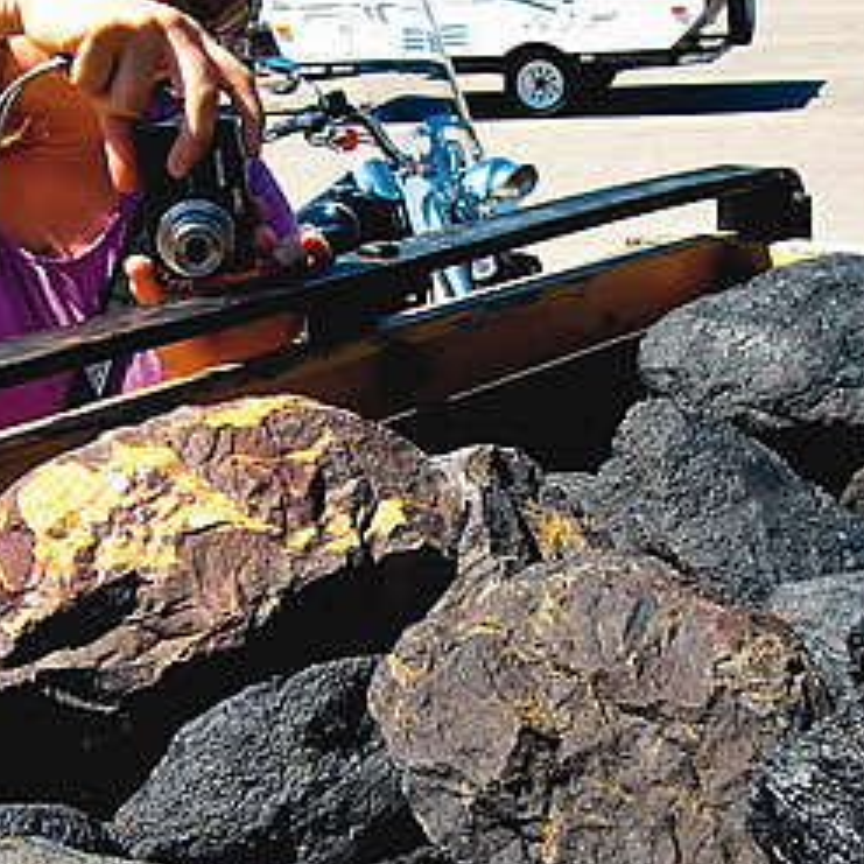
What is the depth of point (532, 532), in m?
1.812
